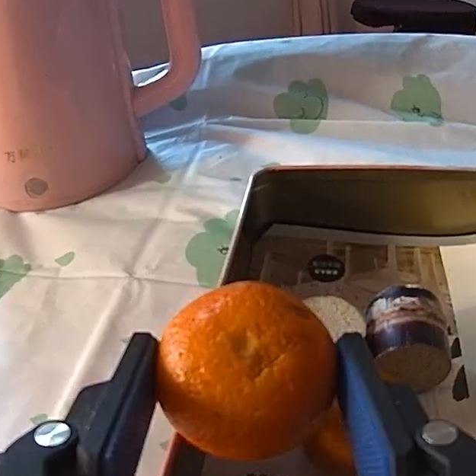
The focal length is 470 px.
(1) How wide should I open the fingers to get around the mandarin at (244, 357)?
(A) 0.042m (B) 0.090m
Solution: (A) 0.042m
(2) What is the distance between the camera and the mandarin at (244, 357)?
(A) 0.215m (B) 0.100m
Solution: (B) 0.100m
